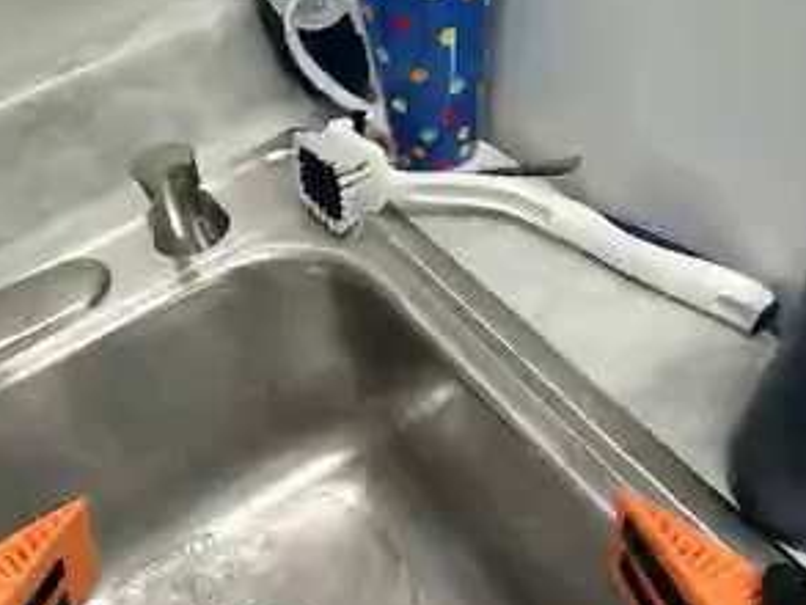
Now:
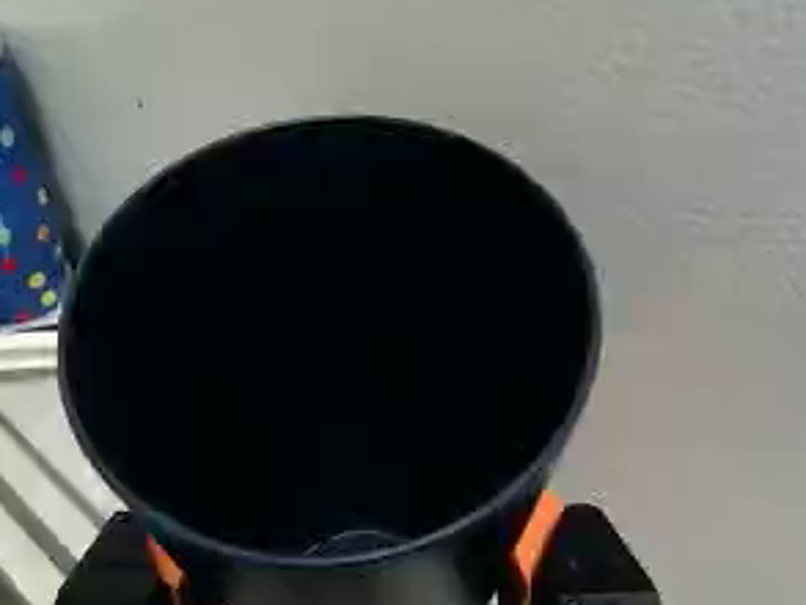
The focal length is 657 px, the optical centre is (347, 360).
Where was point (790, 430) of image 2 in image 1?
out of view
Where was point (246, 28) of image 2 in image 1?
out of view
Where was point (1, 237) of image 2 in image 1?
[456, 89]
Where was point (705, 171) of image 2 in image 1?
out of view
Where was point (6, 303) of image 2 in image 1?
[435, 152]
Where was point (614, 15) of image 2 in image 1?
out of view
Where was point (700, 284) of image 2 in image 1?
out of view
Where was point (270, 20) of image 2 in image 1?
out of view
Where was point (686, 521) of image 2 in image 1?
out of view
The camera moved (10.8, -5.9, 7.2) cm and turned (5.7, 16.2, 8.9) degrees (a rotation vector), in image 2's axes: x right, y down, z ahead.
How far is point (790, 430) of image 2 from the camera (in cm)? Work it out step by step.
Same point in image 1: out of view, so can't triangulate
Depth ≈ 14.8 cm
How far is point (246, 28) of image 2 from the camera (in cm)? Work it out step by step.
Same point in image 1: out of view, so can't triangulate
Depth ≈ 19.9 cm
